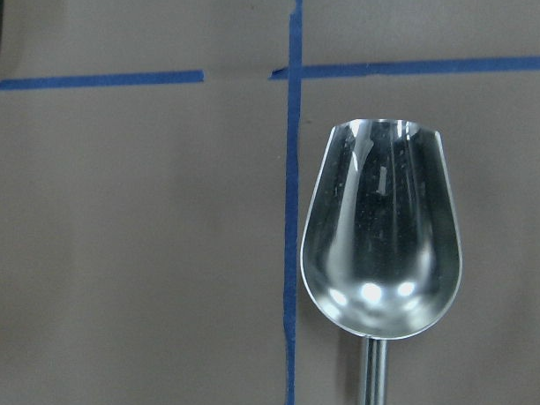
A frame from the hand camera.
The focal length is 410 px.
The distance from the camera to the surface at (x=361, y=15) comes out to 30 centimeters.
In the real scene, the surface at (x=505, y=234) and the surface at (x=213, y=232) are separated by 21 centimeters, point to point.
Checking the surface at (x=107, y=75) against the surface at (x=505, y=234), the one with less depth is the surface at (x=505, y=234).
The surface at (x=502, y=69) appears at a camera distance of 28 centimeters.
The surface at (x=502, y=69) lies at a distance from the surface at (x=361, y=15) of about 11 centimeters.
